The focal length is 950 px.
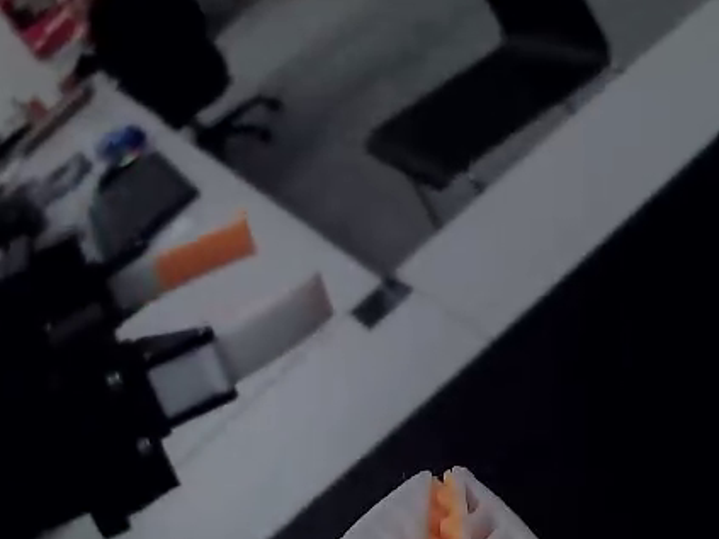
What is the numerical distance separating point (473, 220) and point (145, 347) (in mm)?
548

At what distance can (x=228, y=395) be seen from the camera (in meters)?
0.26

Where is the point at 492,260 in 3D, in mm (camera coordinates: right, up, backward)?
(100, 7, -709)

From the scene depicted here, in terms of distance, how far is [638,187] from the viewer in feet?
2.18

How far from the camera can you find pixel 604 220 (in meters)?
0.66

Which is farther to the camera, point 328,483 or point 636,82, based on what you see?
point 636,82

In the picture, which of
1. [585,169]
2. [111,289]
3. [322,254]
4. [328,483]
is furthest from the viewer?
[322,254]

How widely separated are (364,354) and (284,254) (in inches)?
10.26

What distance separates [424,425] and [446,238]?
230 mm

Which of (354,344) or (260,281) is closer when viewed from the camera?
(354,344)

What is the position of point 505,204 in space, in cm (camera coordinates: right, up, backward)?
(11.9, 5.3, -76.2)

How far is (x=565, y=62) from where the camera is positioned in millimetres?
1699

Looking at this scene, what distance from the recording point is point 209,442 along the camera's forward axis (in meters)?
0.76

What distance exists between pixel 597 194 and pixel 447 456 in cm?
25.4

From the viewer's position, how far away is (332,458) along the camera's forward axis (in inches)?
25.16

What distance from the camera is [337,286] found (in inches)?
32.53

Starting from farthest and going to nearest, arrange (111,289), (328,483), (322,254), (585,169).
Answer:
(322,254) → (585,169) → (328,483) → (111,289)

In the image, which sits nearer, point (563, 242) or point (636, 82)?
point (563, 242)

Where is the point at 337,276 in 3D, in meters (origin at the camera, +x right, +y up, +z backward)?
(-0.020, -0.006, -0.840)

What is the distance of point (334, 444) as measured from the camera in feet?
2.14

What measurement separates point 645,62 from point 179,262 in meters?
0.60

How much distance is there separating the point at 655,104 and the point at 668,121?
0.129 feet

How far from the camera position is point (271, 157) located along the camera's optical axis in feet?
10.92
